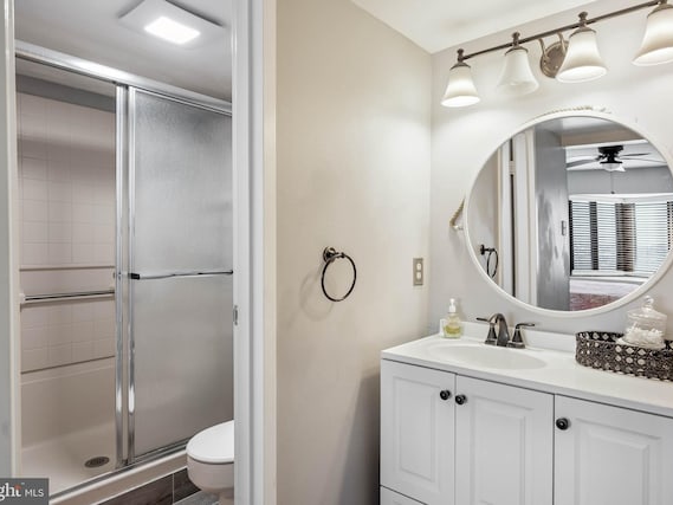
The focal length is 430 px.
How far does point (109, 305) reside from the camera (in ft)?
9.38

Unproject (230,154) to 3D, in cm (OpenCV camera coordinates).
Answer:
(-63, -59, 256)

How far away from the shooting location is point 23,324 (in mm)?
2548

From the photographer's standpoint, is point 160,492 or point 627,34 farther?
point 160,492

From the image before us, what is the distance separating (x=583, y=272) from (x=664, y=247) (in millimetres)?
278

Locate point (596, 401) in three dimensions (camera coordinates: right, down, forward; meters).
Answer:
(0.75, 0.43, 1.21)

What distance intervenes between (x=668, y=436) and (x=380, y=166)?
131 centimetres

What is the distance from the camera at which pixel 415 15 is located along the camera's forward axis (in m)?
1.78

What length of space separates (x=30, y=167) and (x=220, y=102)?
119cm

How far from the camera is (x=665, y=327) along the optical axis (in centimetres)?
149

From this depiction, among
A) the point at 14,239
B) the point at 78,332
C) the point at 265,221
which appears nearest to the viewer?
the point at 14,239

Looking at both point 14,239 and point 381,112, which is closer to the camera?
point 14,239

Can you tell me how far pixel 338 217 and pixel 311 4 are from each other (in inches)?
30.1

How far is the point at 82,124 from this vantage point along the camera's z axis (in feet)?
8.87

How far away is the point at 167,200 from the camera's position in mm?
2311

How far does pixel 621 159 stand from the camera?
161cm

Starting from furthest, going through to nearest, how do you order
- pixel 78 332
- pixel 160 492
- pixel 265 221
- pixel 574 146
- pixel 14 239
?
1. pixel 78 332
2. pixel 160 492
3. pixel 574 146
4. pixel 265 221
5. pixel 14 239

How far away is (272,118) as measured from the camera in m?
1.38

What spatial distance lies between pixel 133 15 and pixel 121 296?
131cm

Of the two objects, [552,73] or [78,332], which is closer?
[552,73]

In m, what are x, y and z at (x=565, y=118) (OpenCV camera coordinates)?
(0.94, -0.55, 1.72)

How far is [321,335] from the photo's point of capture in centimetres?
157

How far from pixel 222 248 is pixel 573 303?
183cm
